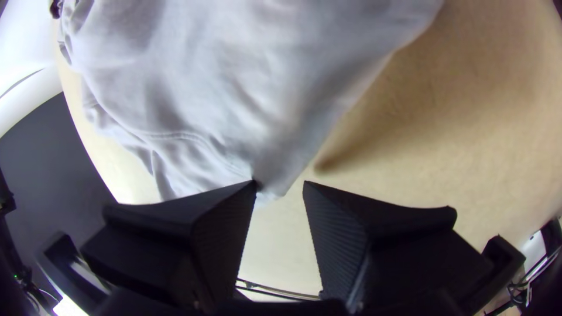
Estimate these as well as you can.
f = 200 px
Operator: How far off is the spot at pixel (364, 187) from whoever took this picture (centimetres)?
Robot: roughly 10.9 centimetres
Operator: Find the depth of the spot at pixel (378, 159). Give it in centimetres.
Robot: roughly 9.8 centimetres
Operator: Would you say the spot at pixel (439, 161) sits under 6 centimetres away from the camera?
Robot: no
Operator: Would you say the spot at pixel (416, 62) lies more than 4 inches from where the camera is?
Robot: no
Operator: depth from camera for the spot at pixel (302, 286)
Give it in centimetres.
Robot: roughly 22.5 centimetres
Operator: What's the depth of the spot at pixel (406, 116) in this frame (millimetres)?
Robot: roughly 82 millimetres
